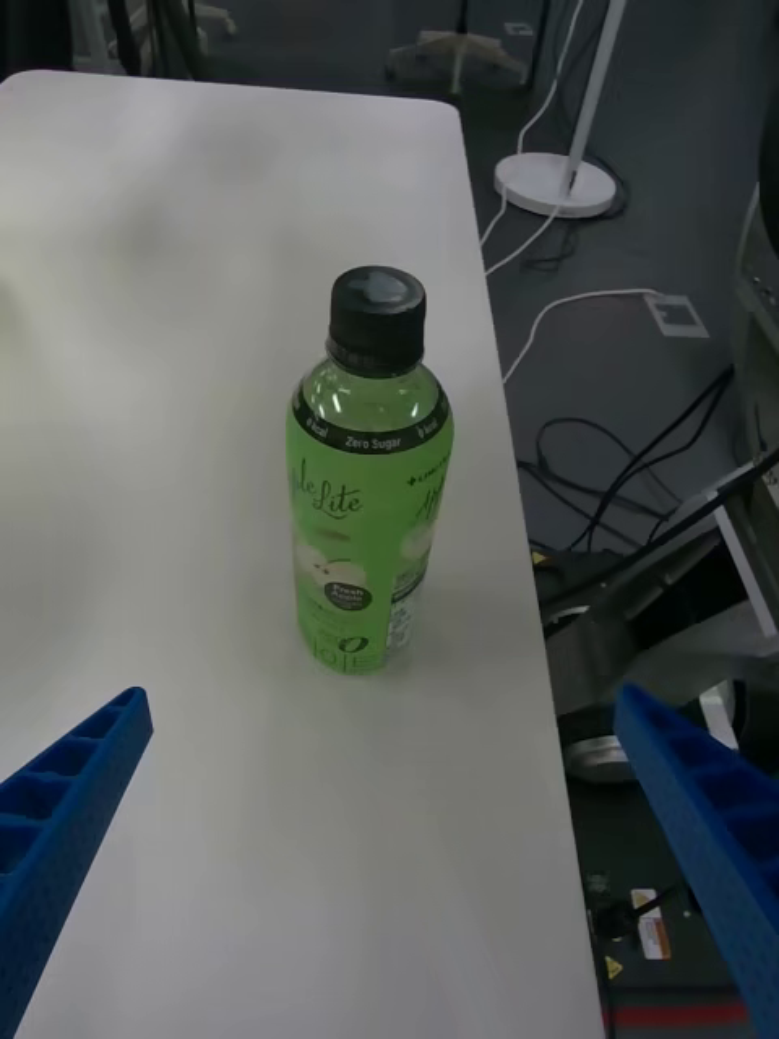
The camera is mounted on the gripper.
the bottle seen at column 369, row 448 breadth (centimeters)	5.9
